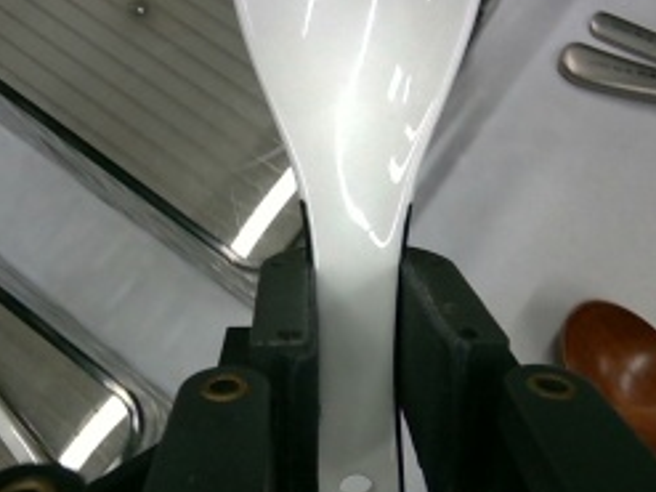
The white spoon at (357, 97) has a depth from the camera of 0.096 m.
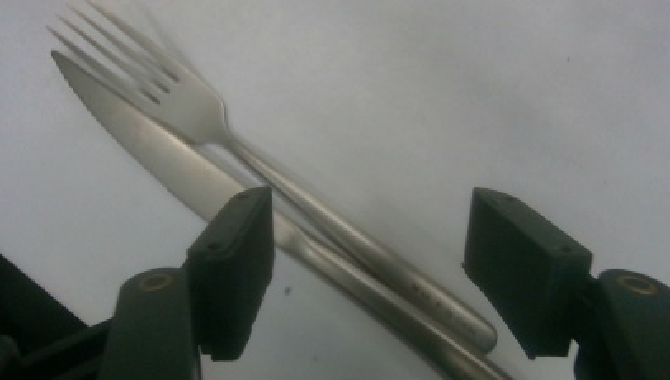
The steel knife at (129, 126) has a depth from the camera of 0.145 m.
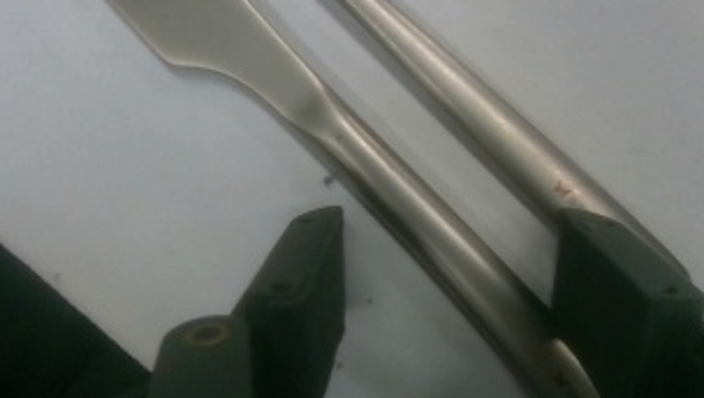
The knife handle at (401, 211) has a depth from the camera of 0.108 m.
